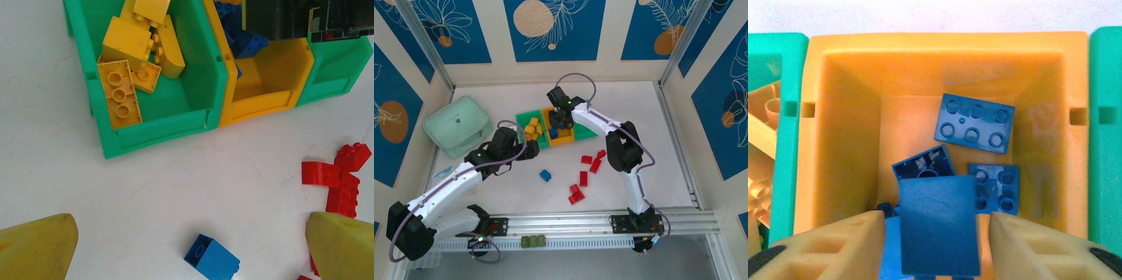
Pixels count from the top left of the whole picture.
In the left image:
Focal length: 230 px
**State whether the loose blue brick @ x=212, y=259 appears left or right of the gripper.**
right

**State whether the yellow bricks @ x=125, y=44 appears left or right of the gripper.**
left

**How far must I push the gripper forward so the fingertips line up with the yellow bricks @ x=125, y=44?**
Approximately 16.2 centimeters.

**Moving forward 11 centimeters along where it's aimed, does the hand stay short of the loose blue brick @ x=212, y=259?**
no

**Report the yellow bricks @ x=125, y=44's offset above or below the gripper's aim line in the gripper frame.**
It's 6.0 centimeters up.

